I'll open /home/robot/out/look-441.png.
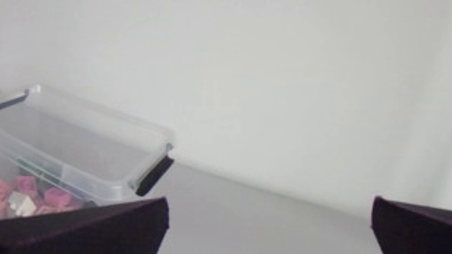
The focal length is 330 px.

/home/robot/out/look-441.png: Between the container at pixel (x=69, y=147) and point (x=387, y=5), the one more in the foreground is the container at pixel (x=69, y=147).
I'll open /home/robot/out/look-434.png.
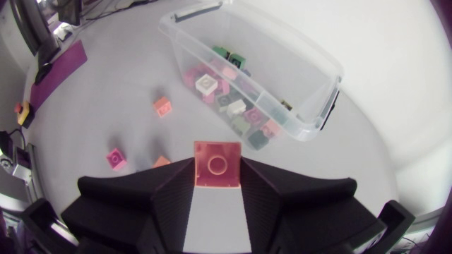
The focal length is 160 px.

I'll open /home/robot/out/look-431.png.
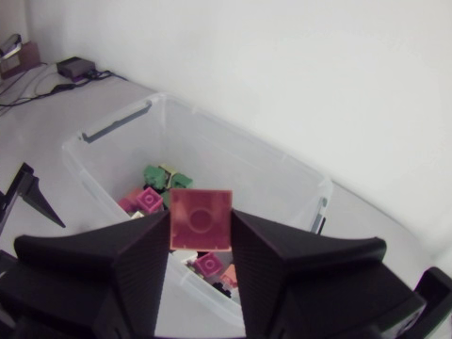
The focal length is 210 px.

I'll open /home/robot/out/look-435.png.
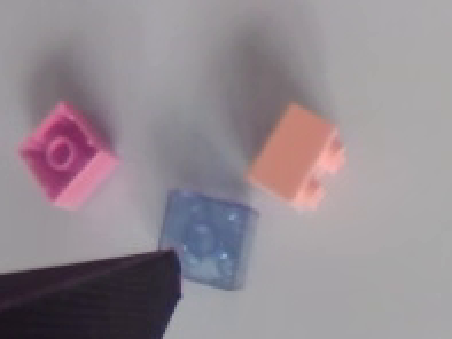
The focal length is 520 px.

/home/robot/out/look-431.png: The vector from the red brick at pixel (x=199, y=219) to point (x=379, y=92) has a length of 0.44 m.
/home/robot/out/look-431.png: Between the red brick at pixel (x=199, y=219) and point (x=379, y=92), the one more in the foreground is the red brick at pixel (x=199, y=219).
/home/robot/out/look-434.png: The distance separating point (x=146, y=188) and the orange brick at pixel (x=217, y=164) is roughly 0.06 m.
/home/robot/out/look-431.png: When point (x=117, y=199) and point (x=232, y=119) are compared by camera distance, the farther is point (x=232, y=119).
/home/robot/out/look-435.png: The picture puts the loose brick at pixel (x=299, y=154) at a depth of 0.18 m.
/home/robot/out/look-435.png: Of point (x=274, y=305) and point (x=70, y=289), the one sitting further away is point (x=274, y=305).
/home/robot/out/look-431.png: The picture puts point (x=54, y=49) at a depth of 0.97 m.
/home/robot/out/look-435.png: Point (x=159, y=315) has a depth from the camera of 0.10 m.
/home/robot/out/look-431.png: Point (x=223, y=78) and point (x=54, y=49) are 1.41 m apart.
